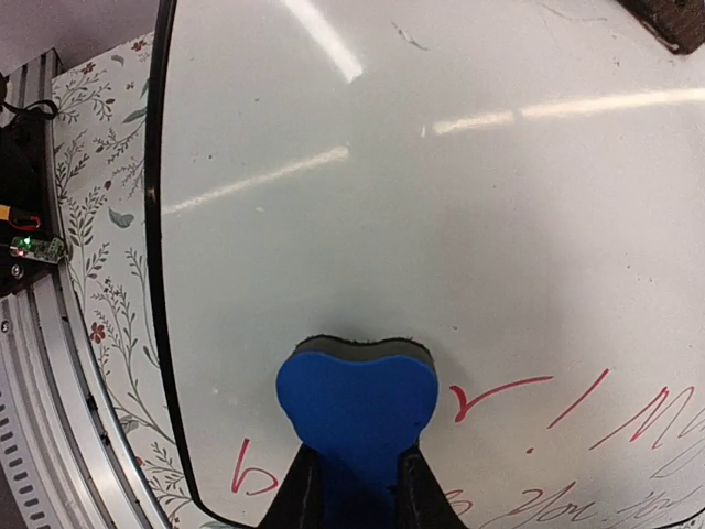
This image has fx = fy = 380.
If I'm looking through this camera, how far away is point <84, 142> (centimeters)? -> Maybe 27.4 cm.
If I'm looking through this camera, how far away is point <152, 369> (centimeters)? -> Maybe 22.4 cm.
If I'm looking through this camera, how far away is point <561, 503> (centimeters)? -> Maybe 15.7 cm.
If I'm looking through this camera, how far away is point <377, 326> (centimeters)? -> Maybe 11.8 cm.
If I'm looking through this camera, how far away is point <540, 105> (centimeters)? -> Maybe 8.7 cm.
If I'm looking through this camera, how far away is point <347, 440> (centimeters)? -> Maybe 8.2 cm.
